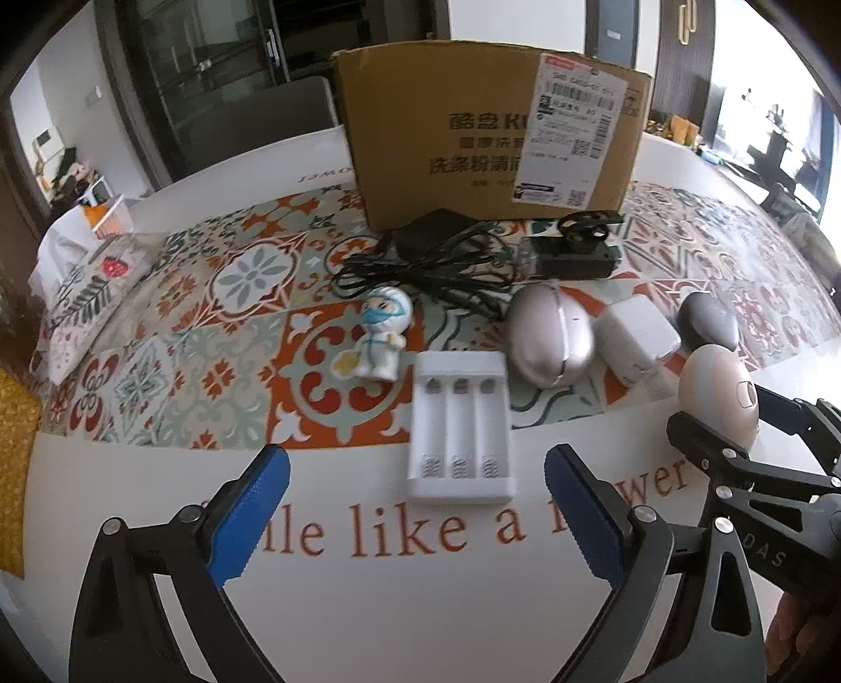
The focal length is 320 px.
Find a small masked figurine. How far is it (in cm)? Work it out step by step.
Pixel: (381, 337)
Opposite edges: (374, 380), (392, 286)
Size in pixels = √((392 − 374)² + (380 − 286)²) = 96 px
Real size ≈ 5.0 cm
Depth = focal length × real size ÷ size in pixels = 320 × 5.0 ÷ 96 = 16.7 cm
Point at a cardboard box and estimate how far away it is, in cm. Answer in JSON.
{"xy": [447, 147], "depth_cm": 19.0}
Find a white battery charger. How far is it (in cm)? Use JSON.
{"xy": [460, 426], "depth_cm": 15.4}
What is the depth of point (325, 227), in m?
0.271
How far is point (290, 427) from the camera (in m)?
0.166
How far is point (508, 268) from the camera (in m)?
0.221
